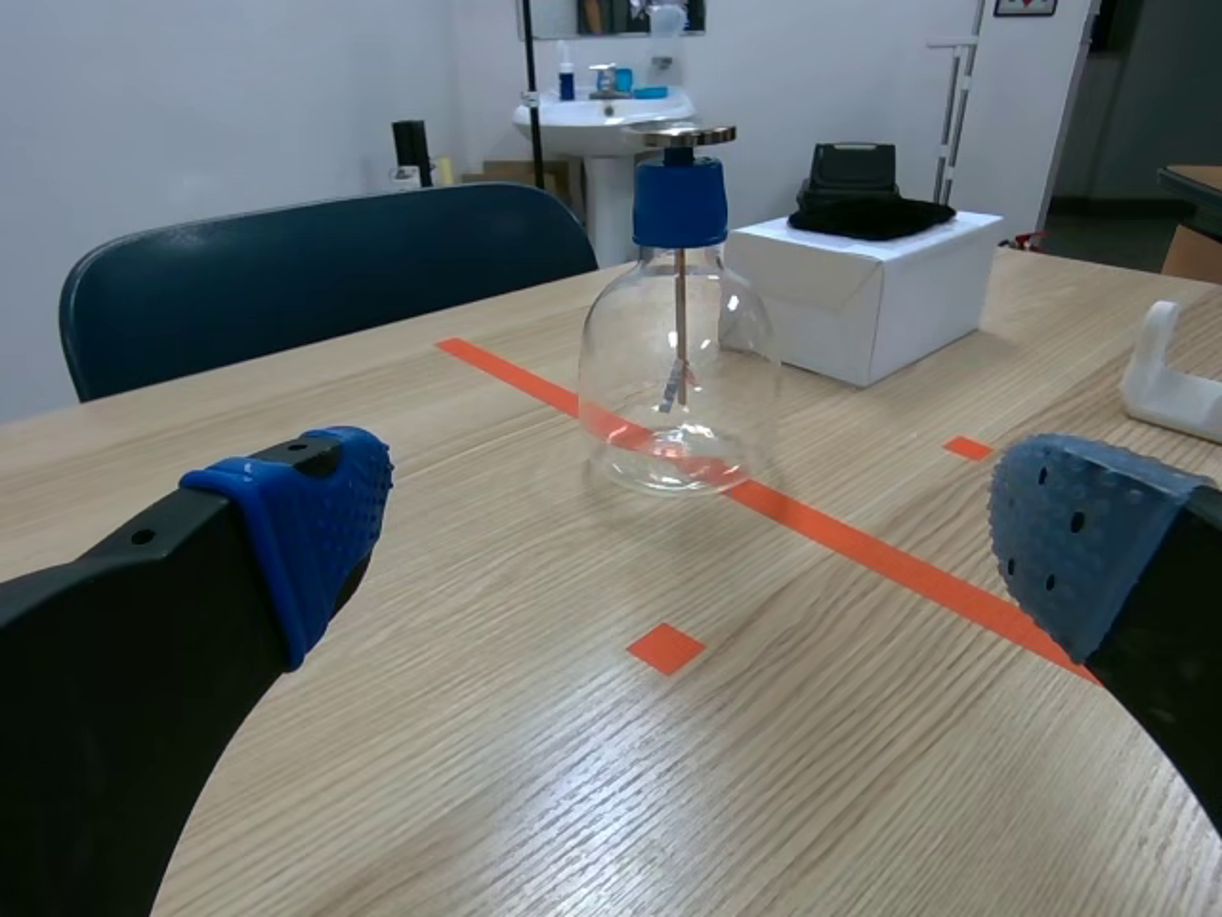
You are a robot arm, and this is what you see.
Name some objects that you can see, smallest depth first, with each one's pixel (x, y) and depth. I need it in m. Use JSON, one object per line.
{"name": "clear glass bottle", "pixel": [680, 365], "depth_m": 0.308}
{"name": "white plastic hook", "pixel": [1152, 392], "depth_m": 0.398}
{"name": "white box", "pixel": [854, 312], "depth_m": 0.431}
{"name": "black cloth", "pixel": [865, 218], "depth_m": 0.469}
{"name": "dark blue chair", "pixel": [155, 306], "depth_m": 0.537}
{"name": "black device", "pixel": [411, 138], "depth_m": 1.757}
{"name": "white sink", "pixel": [594, 132], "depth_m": 2.234}
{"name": "black device", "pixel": [839, 170], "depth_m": 2.328}
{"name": "blue bottle", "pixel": [568, 86], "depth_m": 2.394}
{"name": "silver faucet", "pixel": [606, 73], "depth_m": 2.411}

